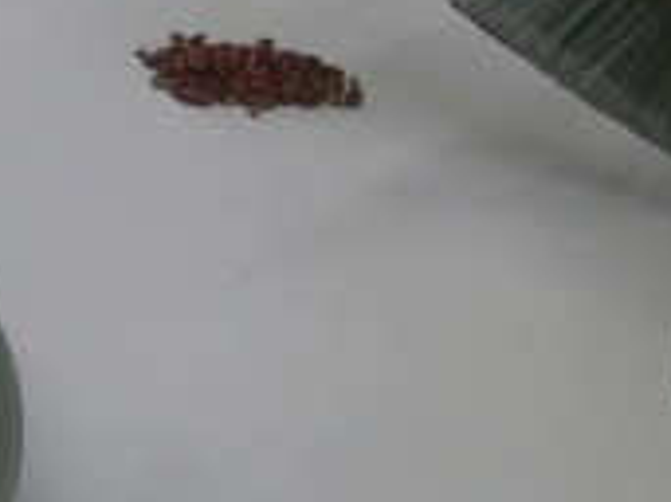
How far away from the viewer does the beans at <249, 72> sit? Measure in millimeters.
around 403 mm
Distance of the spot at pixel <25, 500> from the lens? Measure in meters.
around 0.194 m
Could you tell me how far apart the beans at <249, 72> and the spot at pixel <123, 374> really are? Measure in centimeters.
around 20.7 cm
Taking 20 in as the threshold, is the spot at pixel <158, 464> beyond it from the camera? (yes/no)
no
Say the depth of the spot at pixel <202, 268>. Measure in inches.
around 11.2 in
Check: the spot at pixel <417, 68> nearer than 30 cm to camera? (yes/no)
no
